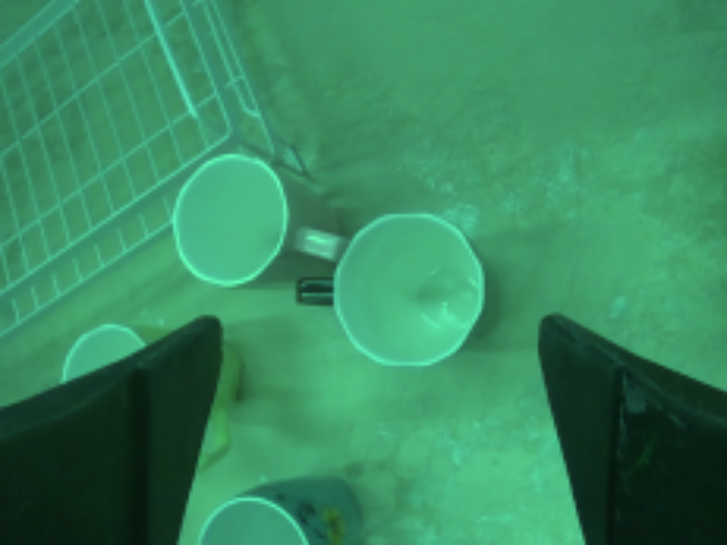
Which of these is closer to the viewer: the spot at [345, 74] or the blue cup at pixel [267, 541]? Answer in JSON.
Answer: {"result": "blue cup at pixel [267, 541]"}
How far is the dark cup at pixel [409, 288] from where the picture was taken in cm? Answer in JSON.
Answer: {"result_cm": 39.9}
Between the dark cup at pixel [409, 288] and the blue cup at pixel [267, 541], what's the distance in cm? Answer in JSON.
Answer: {"result_cm": 20.0}
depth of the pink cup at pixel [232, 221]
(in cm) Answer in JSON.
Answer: {"result_cm": 38.4}
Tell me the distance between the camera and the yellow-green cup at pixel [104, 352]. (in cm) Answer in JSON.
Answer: {"result_cm": 37.9}
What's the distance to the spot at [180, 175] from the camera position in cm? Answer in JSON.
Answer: {"result_cm": 36.1}
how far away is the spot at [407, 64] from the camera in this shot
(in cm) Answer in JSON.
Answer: {"result_cm": 42.0}
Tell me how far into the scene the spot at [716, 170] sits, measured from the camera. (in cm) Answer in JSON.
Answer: {"result_cm": 33.2}
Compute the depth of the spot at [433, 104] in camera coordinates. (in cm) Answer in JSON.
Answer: {"result_cm": 40.8}
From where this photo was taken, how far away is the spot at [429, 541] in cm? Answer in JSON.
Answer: {"result_cm": 37.8}
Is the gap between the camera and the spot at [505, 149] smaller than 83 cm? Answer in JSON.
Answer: {"result": true}
